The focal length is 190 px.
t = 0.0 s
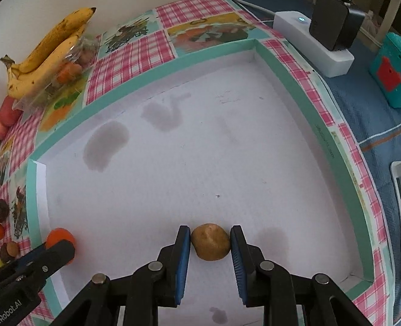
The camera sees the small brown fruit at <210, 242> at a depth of 10.5 cm.
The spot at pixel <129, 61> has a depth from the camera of 20.4 cm.
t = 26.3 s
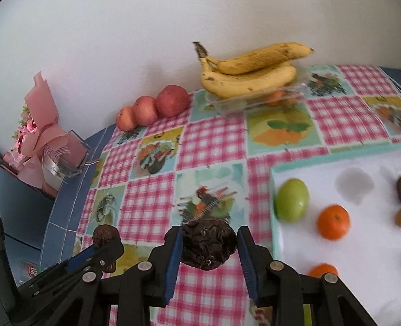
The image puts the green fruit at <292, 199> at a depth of 17.5 cm.
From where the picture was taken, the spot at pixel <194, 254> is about 11.3 cm away.
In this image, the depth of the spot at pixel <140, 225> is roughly 29.2 cm.
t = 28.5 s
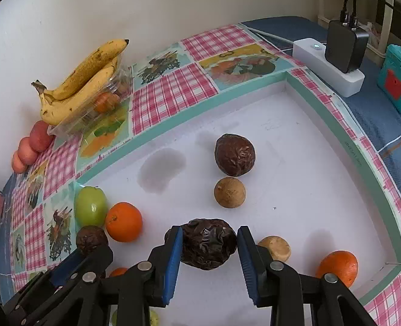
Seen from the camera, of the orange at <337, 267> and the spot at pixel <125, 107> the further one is the spot at pixel <125, 107>.
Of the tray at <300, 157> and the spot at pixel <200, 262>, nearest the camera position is the spot at pixel <200, 262>.
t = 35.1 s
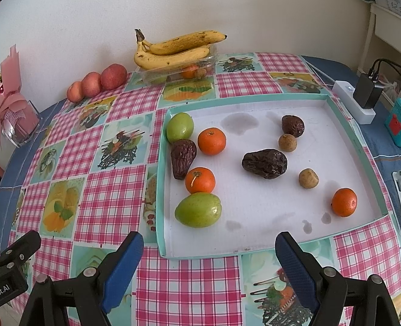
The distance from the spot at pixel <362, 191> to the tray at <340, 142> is 8.9 cm.
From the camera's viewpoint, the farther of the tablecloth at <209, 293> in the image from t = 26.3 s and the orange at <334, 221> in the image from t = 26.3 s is the tablecloth.
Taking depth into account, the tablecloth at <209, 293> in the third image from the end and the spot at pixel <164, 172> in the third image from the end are 21.6 cm apart.
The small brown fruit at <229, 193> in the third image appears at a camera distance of 14.1 cm.
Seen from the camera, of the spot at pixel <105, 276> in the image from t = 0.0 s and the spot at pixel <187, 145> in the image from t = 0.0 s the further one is the spot at pixel <187, 145> in the image from t = 0.0 s.
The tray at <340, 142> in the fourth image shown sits 23.8 cm from the camera.
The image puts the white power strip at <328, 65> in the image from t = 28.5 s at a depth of 17.7 cm.
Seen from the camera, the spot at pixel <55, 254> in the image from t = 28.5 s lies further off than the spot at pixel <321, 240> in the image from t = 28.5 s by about 8.2 cm.
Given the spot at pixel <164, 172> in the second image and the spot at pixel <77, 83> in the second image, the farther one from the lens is the spot at pixel <77, 83> in the second image.
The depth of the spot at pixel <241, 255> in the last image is 18.2 cm.
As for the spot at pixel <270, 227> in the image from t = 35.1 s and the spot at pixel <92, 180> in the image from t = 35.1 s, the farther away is the spot at pixel <92, 180> in the image from t = 35.1 s.
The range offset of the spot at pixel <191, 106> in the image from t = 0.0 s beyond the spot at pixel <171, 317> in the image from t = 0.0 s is 5.2 cm.
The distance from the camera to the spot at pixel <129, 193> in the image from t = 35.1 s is 25.4 cm.
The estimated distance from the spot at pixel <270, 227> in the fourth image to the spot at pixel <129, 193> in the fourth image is 19.5 cm.
